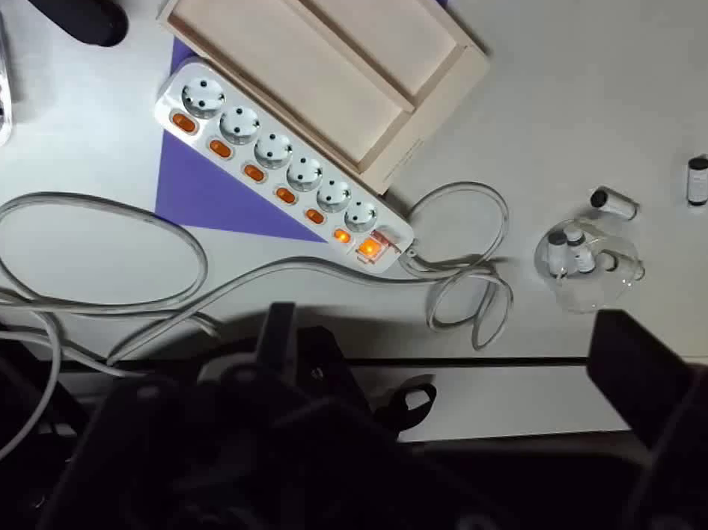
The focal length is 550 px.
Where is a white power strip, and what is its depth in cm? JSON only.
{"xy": [206, 112], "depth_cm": 53.4}
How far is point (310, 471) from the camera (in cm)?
9.2
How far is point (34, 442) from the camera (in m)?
0.631
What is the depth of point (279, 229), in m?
0.646
